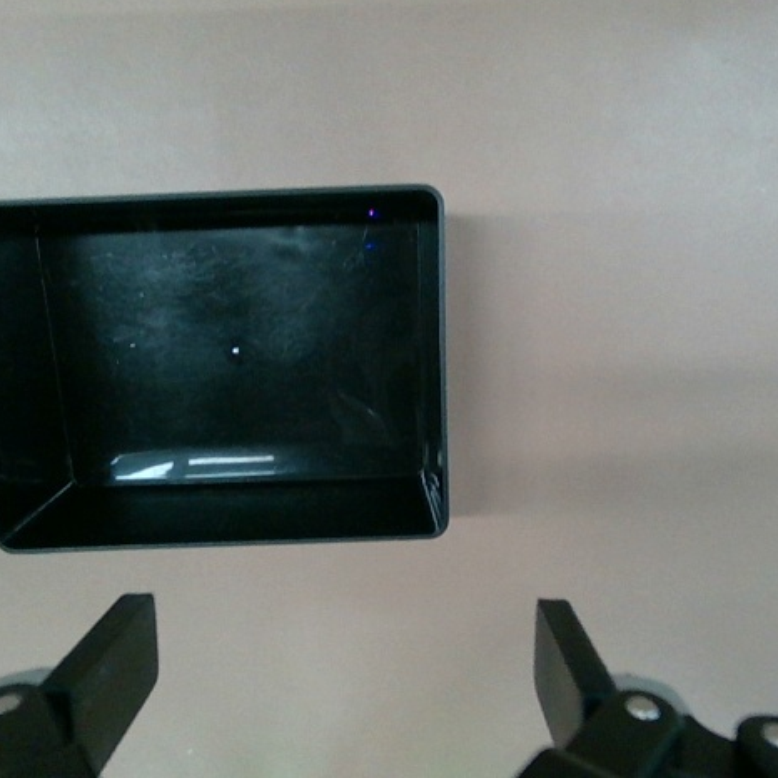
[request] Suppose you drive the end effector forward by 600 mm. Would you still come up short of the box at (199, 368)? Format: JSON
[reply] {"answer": false}
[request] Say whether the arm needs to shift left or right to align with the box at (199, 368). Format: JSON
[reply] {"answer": "left"}
